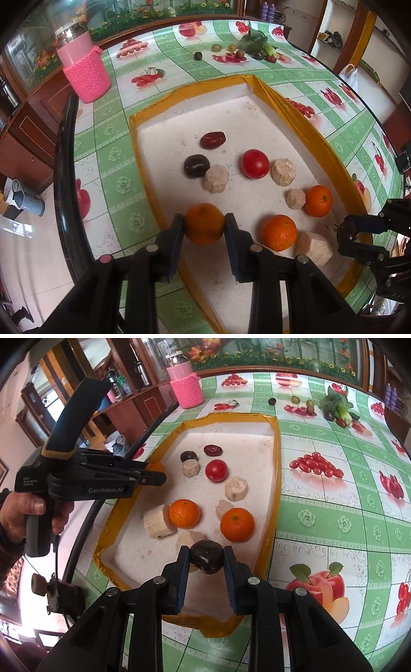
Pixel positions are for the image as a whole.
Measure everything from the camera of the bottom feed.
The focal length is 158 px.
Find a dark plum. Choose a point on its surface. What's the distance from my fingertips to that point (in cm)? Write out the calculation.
Where the fingertips would meet: pixel (205, 553), depth ≈ 12.9 cm
Dark plum: pixel (206, 559), depth ≈ 10.7 cm
Ahead = object depth − fingertip depth = 10.7 − 12.9 = -2.2 cm
Right of the fingertips ≈ 0.0 cm
Down from the fingertips ≈ -0.1 cm
Straight-line distance = √(ahead² + right² + down²) = √((-2.2)² + 0.0² + (-0.1)²) = 2.2 cm
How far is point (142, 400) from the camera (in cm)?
106.8
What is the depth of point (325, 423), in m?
0.240
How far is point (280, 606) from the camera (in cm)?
6.0
